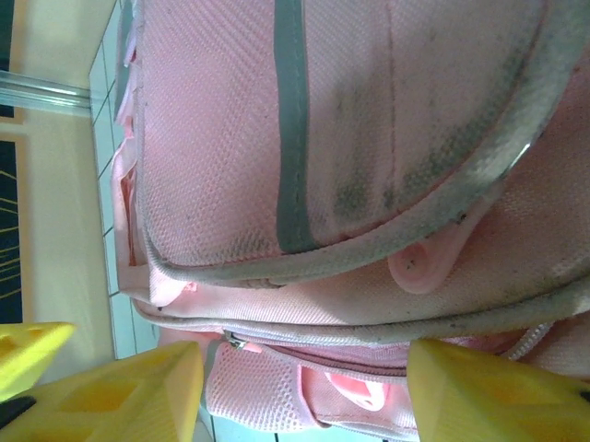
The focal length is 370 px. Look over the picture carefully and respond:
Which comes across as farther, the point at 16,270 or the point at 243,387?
the point at 16,270

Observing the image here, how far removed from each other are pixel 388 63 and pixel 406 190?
0.104ft

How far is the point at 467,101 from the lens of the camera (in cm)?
7.3

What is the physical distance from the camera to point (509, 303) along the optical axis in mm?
77

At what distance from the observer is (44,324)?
20.0cm

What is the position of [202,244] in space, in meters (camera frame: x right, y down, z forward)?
(-0.029, 0.006, 0.115)

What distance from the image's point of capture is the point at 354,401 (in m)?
0.15

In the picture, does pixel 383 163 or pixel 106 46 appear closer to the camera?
pixel 383 163

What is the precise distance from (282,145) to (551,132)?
6.2 centimetres

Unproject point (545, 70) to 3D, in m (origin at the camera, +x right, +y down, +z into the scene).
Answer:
(0.045, -0.028, 0.065)

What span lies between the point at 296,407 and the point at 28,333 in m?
0.15

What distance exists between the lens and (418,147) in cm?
7.9

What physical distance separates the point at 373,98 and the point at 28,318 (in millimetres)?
672

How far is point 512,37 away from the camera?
68mm

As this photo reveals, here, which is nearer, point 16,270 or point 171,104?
point 171,104

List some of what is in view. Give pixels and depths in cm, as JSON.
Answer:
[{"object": "grey piping", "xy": [304, 265], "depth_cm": 9.1}]

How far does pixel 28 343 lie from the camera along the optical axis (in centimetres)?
19.2

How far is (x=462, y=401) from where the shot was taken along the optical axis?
0.06 metres
